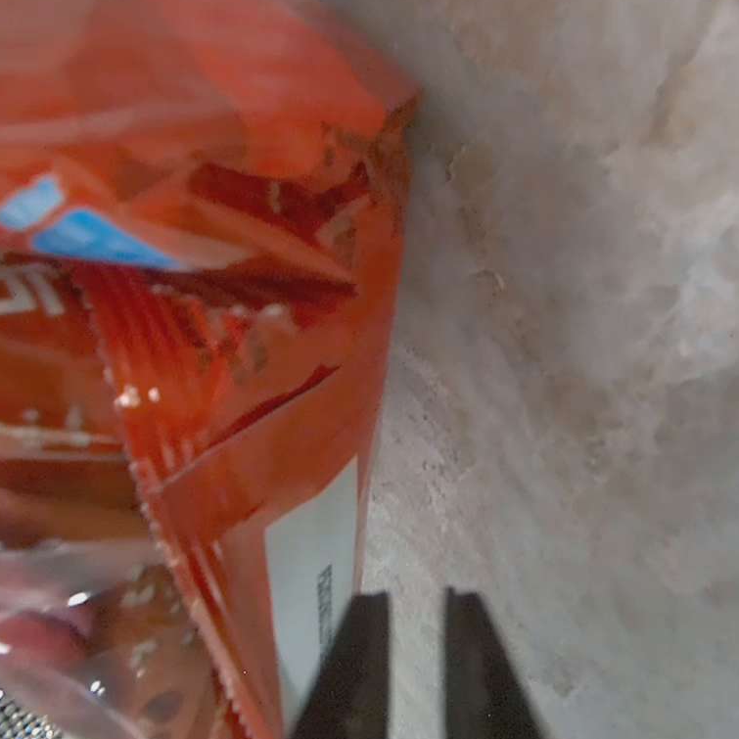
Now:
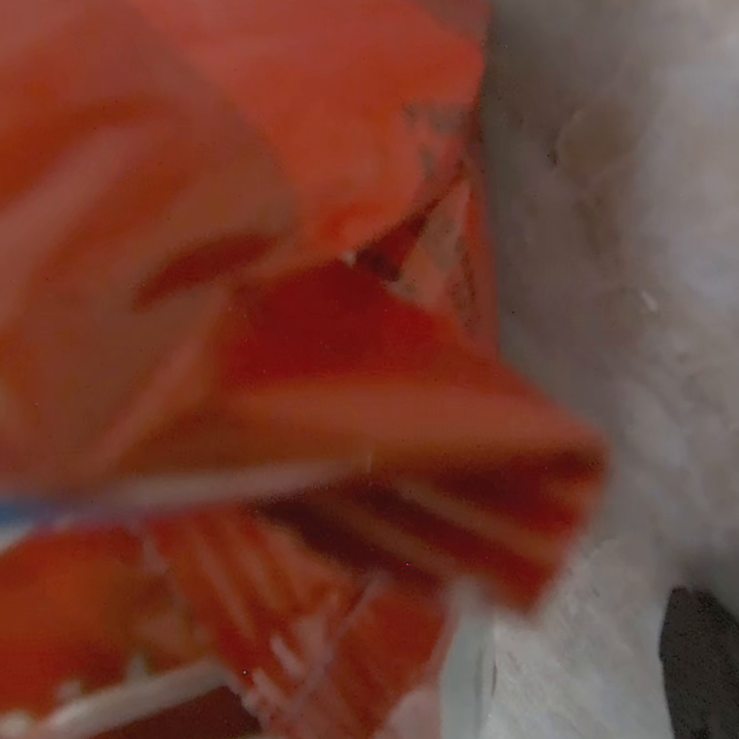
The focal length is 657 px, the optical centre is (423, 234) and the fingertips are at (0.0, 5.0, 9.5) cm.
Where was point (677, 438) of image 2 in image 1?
[514, 382]
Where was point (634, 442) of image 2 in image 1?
[488, 386]
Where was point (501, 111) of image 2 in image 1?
[419, 139]
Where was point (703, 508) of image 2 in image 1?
[528, 435]
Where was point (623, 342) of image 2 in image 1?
[484, 310]
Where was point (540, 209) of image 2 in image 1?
[438, 211]
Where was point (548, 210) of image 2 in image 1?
[442, 212]
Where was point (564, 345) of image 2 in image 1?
[448, 310]
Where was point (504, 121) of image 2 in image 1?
[420, 146]
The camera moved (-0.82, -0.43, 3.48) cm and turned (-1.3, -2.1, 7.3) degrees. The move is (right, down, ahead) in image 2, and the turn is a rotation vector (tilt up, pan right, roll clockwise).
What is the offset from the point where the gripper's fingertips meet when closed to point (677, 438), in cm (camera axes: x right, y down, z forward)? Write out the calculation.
Same point in image 1: (514, 382)
Lens distortion: small
With the camera's turn undone = (514, 382) rotated by (1.3, 2.1, -7.3) degrees = (555, 353)
Disparity in x = 555 - 677 = -122 px
Pixels from centre = 555 - 423 = 132 px
Depth = (focal length · move right - pixels from centre · move ahead) / disparity = (657 · (-0.82) - 132 · 3.48) / (-122) = (-538.74 - 459.36) / (-122) = -998.1 / (-122) = 8.2 cm
Right of the camera = (x - centre x) · depth / focal length = (677 - 423) · 8.2 / 657 = 3.2 cm
Down from the camera = (y - centre y) · depth / focal length = (438 - 234) · 8.2 / 657 = 2.5 cm
From the fingertips = (right, down, depth) - fingertips = (3.2, 2.5, 8.2) - (0.0, 5.0, 9.5) = (3.2, -2.5, -1.3) cm
Between the fingers? no
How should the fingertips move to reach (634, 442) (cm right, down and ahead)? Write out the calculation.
Same point in image 1: (488, 386)
Lens distortion: small
With the camera's turn undone = (488, 386) rotated by (1.3, 2.1, -7.3) degrees = (530, 360)
Disparity in x = 530 - 634 = -104 px
Pixels from centre = 530 - 423 = 107 px
Depth = (focal length · move right - pixels from centre · move ahead) / disparity = (657 · (-0.82) - 107 · 3.48) / (-104) = (-538.74 - 372.36) / (-104) = -911.1 / (-104) = 8.8 cm
Right of the camera ≈ 2.8 cm
Down from the camera ≈ 2.6 cm
From the fingertips = (right, down, depth) - fingertips = (2.8, 2.6, 8.8) - (0.0, 5.0, 9.5) = (2.8, -2.4, -0.7) cm
Between the fingers? no
